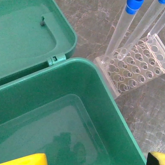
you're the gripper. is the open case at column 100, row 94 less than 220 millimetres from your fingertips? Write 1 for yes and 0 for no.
1
